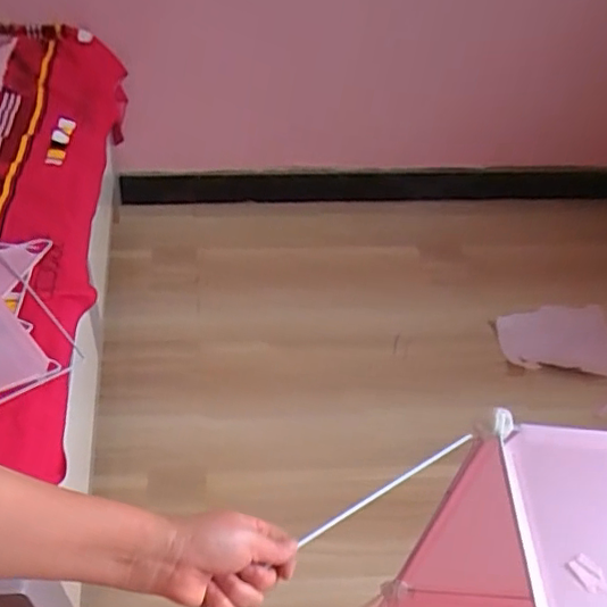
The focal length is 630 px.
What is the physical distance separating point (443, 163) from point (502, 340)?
0.64 meters

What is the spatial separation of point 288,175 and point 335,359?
0.76m

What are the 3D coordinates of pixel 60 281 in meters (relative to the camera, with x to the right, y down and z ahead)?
(-0.443, -0.035, 1.148)

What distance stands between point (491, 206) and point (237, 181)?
82.7 centimetres

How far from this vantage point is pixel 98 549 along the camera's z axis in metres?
0.37

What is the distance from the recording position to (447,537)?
81.8cm

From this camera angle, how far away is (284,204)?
7.474 feet

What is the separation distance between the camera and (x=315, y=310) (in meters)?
1.85

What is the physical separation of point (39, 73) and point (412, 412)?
127.6 cm

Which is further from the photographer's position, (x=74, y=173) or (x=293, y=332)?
(x=293, y=332)

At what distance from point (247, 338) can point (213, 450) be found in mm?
387

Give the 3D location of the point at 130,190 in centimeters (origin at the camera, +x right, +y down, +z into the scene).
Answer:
(-61.8, -37.3, 231.8)

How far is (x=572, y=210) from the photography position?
216.2cm

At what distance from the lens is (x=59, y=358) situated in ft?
3.28

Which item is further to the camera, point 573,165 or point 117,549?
point 573,165

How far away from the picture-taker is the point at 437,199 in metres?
2.31

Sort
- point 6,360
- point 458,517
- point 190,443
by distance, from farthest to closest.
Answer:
1. point 190,443
2. point 6,360
3. point 458,517

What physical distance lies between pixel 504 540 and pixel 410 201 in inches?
64.37

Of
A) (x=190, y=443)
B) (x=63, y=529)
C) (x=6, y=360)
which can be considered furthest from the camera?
(x=190, y=443)

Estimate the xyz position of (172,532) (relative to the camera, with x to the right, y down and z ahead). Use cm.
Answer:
(-8.5, 14.9, 38.6)

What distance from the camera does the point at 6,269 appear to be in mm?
1121

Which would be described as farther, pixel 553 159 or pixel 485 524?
pixel 553 159

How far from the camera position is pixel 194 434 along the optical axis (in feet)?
4.95
